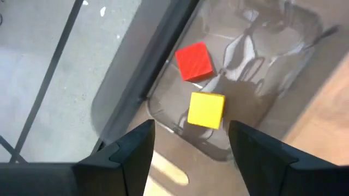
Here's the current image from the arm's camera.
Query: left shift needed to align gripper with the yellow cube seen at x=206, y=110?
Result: no
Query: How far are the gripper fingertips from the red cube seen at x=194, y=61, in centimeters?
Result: about 7.5cm
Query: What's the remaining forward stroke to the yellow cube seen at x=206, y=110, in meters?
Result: about 0.053m
